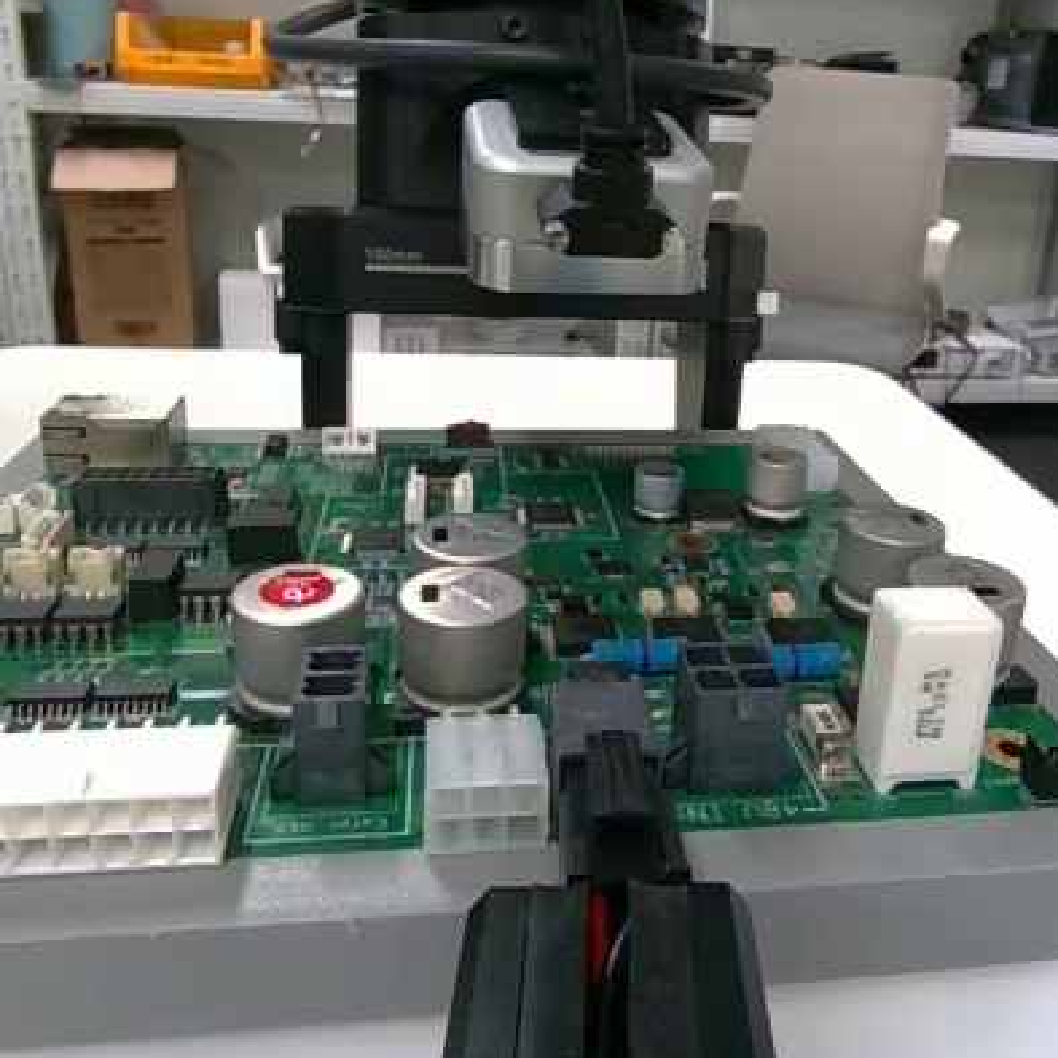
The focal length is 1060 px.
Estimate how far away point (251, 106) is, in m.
2.300
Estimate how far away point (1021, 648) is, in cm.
17.5
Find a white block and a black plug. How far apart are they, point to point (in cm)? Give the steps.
White block: at (927, 688), depth ~ 13.6 cm
Black plug: at (616, 809), depth ~ 11.6 cm
Difference across the image ~ 4.1 cm
Depth difference = 13.6 - 11.6 = 2.0 cm
Distance = sqrt(difference across the image**2 + depth difference**2) = sqrt(4.1**2 + 2.0**2) = 4.6 cm
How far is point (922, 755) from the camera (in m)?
0.139
